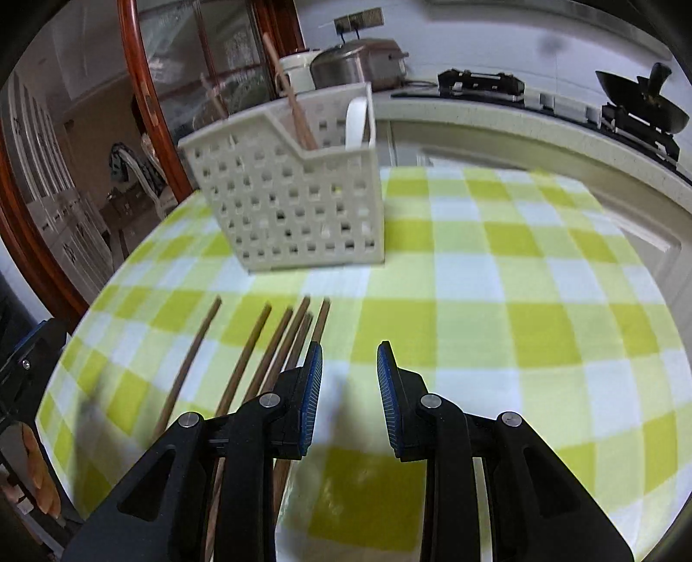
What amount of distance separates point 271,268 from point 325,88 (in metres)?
0.797

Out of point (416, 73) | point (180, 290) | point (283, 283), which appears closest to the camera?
point (283, 283)

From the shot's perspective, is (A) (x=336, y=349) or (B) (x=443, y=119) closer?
(A) (x=336, y=349)

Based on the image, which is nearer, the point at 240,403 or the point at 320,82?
the point at 240,403

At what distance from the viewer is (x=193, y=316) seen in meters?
0.235

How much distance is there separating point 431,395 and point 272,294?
0.615ft

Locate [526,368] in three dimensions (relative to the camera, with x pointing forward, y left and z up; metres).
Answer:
(0.142, -0.118, -0.055)

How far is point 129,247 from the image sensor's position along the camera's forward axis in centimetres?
249.8

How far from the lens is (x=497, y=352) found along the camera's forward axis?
156 mm

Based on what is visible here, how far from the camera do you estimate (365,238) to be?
21.7 cm

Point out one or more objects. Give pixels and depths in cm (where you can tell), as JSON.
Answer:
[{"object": "white perforated utensil basket", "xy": [294, 208], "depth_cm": 20.2}, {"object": "black wok", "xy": [644, 113]}, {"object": "white handle", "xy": [357, 121], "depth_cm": 19.1}]

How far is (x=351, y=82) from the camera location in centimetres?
66.9

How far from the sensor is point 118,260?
231.8cm

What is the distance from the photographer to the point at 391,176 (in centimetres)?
37.5

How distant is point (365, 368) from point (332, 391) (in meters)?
0.026

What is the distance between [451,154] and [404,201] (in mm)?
264

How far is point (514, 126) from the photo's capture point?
321mm

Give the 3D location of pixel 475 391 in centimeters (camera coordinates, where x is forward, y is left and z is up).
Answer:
(14.2, -7.9, -6.5)
